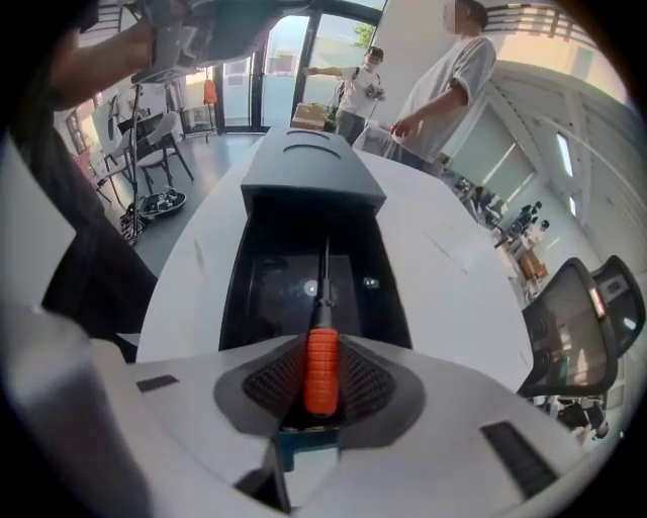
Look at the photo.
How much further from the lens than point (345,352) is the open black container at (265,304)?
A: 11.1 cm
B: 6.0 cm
B

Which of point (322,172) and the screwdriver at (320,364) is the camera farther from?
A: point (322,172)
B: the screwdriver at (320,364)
A

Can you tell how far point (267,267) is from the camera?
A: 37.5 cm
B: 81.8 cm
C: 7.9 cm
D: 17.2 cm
D

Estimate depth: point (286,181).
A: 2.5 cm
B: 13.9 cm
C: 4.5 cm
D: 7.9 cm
B

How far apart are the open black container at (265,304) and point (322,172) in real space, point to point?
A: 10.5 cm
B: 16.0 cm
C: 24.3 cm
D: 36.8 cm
B

